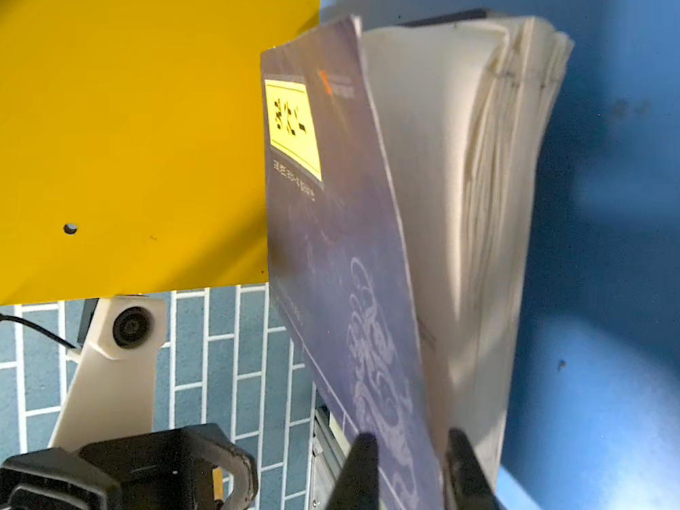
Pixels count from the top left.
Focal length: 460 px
What is the Euclidean distance from the gripper fingertips to the book?
Answer:
60 mm
